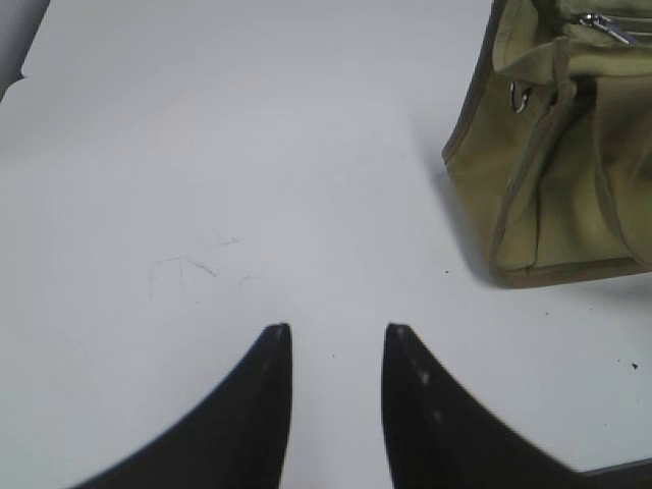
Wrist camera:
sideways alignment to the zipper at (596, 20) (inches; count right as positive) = 7
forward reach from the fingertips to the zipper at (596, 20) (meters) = 0.26
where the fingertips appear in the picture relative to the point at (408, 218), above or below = below
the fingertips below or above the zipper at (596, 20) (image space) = below
